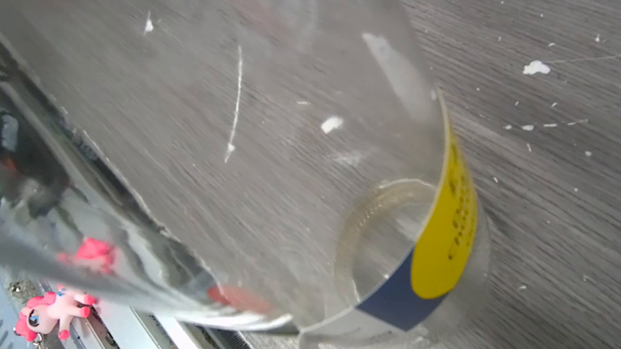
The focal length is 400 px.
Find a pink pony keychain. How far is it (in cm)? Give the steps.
Location: (51, 310)
Edges: (27, 341), (74, 292)
Size in the image = √((74 − 27)² + (341 − 292)²) = 68 px
Real size ≈ 4.1 cm
Distance from the camera = focal length × real size ÷ size in the image = 400 × 4.1 ÷ 68 = 24.1 cm
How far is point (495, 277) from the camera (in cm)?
17.1
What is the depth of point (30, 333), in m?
0.253
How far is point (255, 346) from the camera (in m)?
0.209
